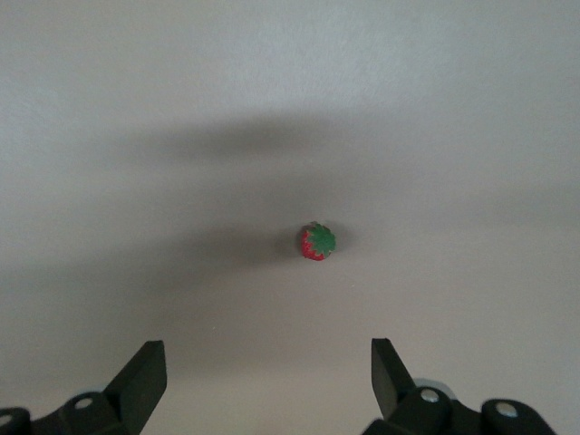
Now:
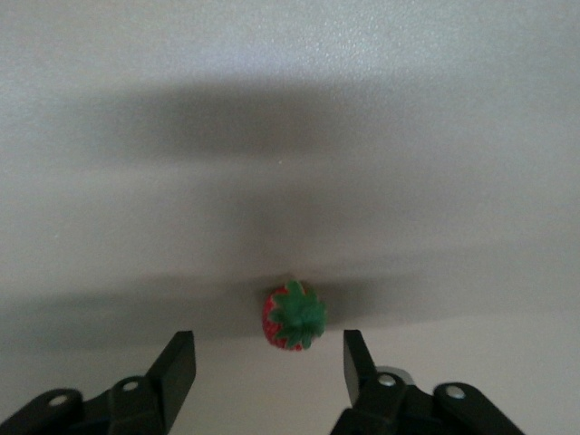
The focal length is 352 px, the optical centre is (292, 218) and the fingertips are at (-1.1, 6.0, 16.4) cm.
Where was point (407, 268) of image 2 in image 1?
[387, 216]
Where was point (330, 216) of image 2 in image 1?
[337, 187]
